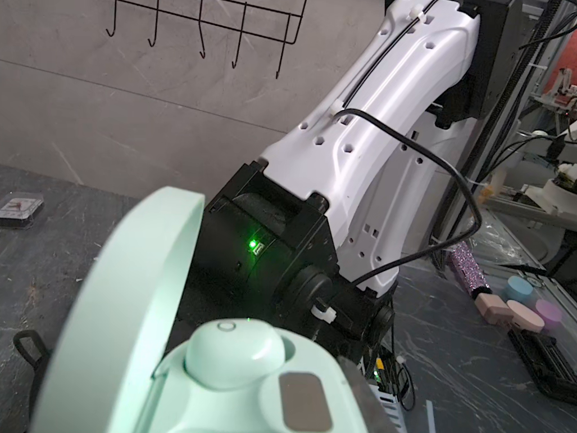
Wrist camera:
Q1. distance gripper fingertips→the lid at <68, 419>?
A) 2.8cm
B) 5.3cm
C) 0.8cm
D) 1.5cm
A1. B)

